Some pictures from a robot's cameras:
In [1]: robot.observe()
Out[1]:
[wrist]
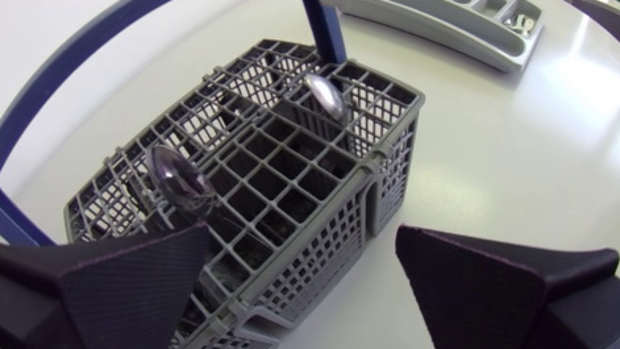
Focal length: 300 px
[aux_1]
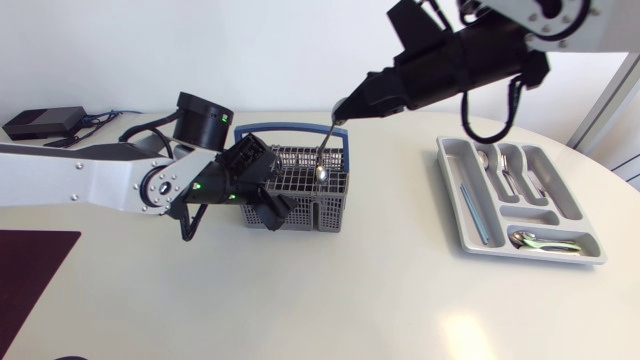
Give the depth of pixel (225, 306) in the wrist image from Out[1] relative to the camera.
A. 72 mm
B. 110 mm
B. 110 mm
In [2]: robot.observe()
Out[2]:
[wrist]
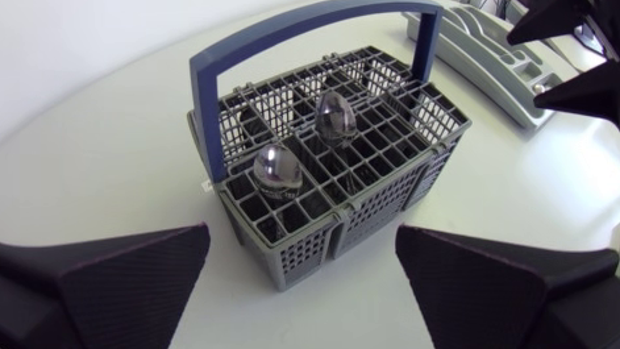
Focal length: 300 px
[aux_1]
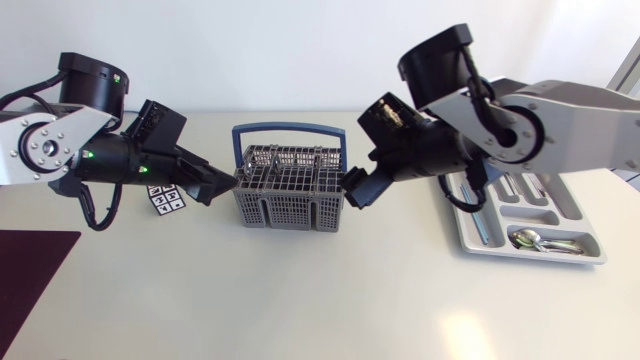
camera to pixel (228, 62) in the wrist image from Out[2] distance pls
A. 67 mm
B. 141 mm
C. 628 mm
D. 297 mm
B. 141 mm
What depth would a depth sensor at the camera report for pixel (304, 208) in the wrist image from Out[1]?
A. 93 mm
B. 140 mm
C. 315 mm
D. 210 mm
B. 140 mm
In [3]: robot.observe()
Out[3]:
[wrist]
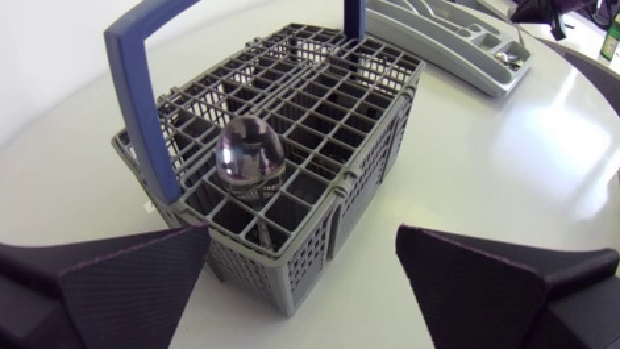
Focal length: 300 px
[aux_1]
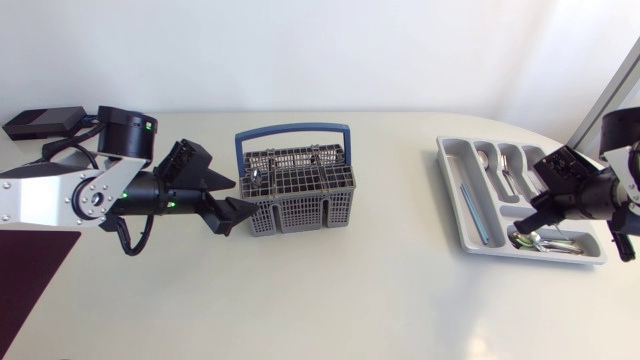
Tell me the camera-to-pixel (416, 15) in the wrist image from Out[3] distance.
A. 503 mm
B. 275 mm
A. 503 mm
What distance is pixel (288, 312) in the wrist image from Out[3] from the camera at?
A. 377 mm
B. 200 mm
B. 200 mm
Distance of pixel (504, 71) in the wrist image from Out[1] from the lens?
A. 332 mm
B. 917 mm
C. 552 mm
A. 332 mm
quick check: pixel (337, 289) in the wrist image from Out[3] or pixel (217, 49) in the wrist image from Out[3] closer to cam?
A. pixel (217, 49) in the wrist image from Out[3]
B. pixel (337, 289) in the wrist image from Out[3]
B. pixel (337, 289) in the wrist image from Out[3]
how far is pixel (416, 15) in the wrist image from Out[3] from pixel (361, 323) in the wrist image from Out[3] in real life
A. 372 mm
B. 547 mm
B. 547 mm
